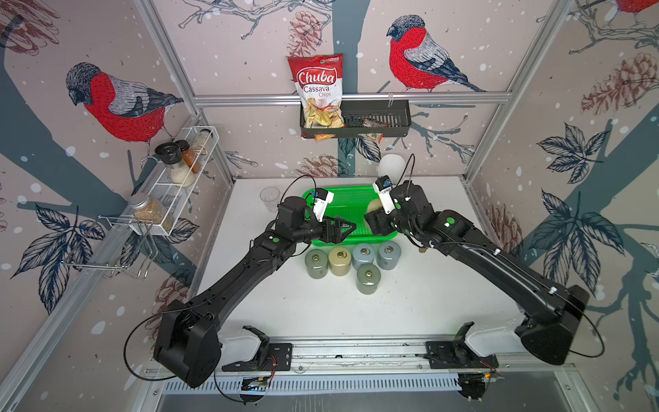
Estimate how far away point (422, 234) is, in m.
0.512
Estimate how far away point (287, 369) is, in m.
0.723
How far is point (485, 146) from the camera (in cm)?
111.2
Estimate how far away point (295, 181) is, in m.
0.595
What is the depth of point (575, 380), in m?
0.712
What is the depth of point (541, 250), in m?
0.842
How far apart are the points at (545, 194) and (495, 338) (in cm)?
53.4
